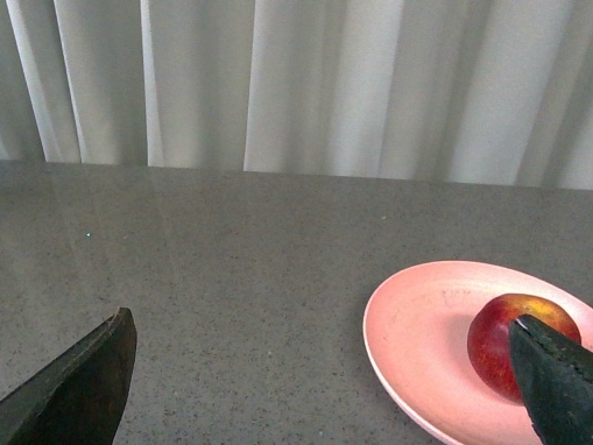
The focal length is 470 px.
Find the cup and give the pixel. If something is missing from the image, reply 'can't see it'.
can't see it

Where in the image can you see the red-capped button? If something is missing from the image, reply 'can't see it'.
can't see it

